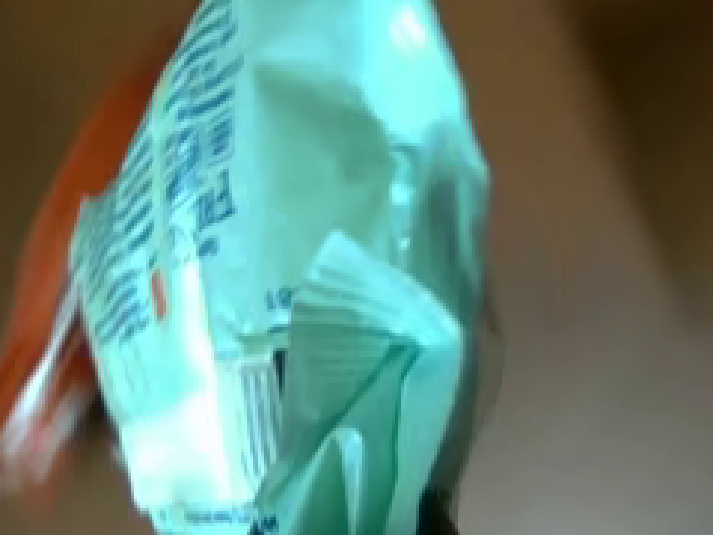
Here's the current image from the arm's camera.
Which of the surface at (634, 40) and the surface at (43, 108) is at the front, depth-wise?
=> The surface at (634, 40).
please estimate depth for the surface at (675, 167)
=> 25.2 cm.
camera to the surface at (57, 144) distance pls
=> 38.1 cm.
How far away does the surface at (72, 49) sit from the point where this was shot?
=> 37.7 cm.
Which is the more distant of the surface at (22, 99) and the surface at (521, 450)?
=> The surface at (22, 99).
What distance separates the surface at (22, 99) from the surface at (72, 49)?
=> 3.6 cm.
